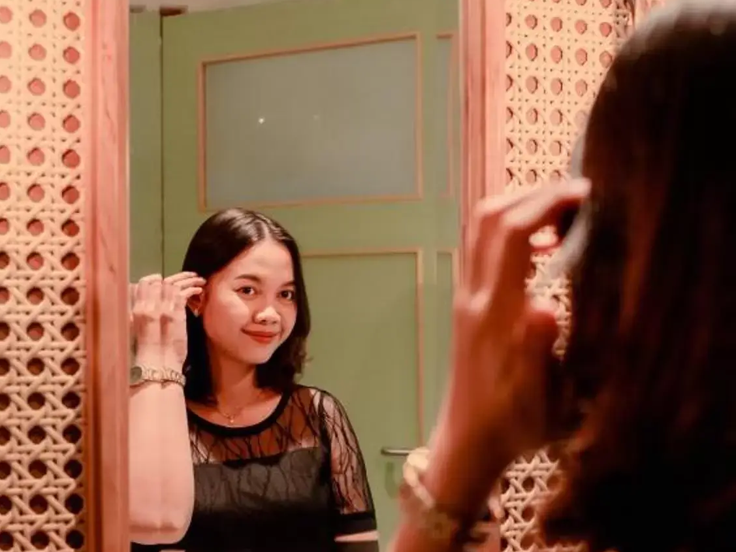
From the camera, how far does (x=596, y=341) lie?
22.0 inches

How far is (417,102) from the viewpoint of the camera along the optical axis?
109 cm

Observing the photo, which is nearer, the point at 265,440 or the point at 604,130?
the point at 604,130

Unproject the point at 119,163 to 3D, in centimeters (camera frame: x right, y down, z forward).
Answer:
(-22, -10, 95)

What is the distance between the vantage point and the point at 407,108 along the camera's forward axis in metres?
1.08

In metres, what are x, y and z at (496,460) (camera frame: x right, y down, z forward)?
(0.07, 0.10, 0.58)

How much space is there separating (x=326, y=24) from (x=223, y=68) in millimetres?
115

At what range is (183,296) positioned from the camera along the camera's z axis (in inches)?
39.5

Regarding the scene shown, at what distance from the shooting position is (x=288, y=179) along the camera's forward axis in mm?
1049

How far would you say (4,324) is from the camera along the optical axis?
36.3 inches

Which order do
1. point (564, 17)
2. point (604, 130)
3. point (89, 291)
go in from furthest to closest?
point (564, 17)
point (89, 291)
point (604, 130)

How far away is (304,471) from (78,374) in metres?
0.24

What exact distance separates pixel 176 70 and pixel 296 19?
0.13 meters

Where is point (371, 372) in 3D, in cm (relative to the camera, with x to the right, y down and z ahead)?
(0, 10, 107)

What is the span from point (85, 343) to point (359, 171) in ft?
1.02

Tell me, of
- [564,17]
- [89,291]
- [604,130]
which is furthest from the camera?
[564,17]

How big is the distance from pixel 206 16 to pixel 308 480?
0.45m

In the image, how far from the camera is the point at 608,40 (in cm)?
114

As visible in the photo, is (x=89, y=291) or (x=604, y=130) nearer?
(x=604, y=130)

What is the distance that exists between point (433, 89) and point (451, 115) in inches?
1.2

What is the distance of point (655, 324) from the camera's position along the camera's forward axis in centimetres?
51

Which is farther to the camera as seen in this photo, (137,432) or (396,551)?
(137,432)

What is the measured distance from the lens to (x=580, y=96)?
1.12 metres
